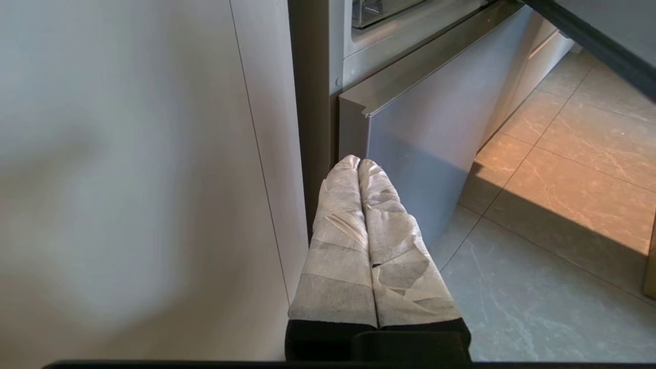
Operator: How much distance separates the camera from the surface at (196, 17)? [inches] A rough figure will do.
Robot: About 10 inches
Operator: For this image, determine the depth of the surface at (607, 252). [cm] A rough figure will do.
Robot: About 116 centimeters
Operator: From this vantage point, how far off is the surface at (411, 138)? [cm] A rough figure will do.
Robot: About 51 centimeters
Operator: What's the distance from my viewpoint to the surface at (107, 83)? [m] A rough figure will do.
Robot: About 0.22 meters
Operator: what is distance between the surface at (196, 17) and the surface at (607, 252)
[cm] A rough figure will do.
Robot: About 146 centimeters
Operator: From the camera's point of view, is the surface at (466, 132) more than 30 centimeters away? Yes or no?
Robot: Yes
